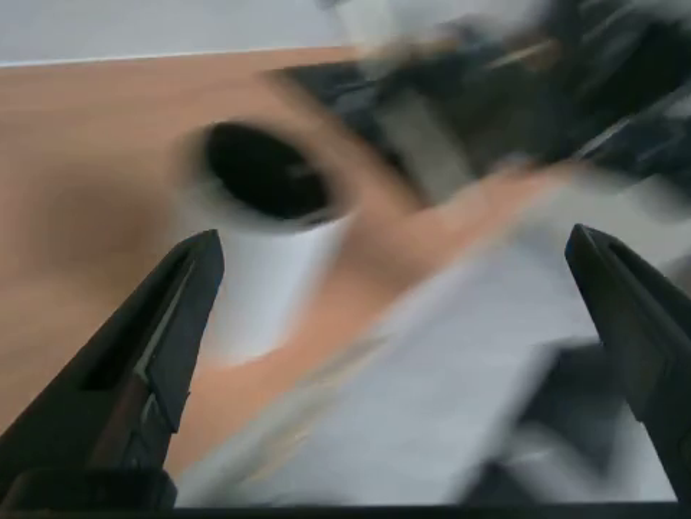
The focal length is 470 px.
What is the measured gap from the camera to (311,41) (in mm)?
813

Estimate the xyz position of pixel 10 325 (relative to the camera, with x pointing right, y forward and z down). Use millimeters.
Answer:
(-305, 437, 60)

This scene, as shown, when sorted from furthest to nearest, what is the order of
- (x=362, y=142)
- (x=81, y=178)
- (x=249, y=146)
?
(x=362, y=142) → (x=81, y=178) → (x=249, y=146)

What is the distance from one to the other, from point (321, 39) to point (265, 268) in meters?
0.57

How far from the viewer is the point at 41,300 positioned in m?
0.46

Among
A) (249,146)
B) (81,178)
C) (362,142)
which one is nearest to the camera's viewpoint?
(249,146)

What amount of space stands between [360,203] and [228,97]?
0.26m

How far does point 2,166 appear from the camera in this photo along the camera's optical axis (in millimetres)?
547

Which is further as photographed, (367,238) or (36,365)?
(367,238)

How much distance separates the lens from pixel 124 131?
2.161ft

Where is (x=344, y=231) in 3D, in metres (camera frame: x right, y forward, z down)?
(-0.001, 0.712, -0.043)

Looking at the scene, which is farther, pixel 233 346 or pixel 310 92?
pixel 310 92

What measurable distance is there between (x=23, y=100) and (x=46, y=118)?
0.144 feet

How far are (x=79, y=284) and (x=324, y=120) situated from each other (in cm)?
41.6

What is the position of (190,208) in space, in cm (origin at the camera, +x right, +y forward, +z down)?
(-11.3, 35.0, -3.8)

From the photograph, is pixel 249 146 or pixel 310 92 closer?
pixel 249 146

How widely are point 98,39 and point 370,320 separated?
1.910ft

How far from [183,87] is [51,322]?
1.416 ft

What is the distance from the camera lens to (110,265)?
51.8 centimetres

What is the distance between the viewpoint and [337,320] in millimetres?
609

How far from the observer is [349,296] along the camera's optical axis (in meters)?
0.65

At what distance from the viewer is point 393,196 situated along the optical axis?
81.6cm

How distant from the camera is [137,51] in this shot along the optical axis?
2.383ft
